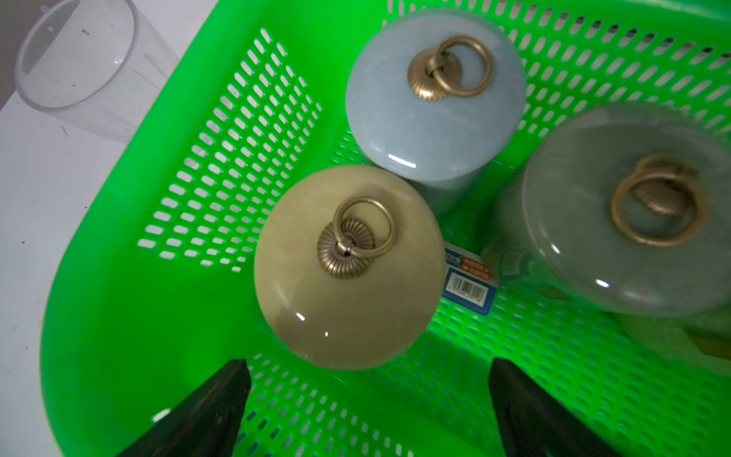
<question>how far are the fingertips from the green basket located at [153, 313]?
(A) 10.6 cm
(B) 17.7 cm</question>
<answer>A</answer>
